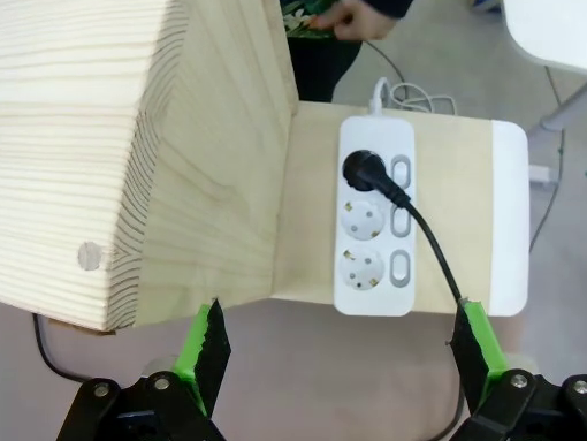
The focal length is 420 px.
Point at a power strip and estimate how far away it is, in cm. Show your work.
Location: (375, 233)
Edges: (374, 314), (377, 115)
Size in pixels = sqrt((377 - 374)^2 + (314 - 115)^2) = 199 px
Real size: about 18.2 cm
Depth = focal length * real size / size in pixels = 420 * 18.2 / 199 = 38.4 cm
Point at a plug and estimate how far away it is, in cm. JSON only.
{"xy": [363, 167], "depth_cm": 35.5}
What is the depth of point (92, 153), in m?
0.105
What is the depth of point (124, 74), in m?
0.109
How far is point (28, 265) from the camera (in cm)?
9.9
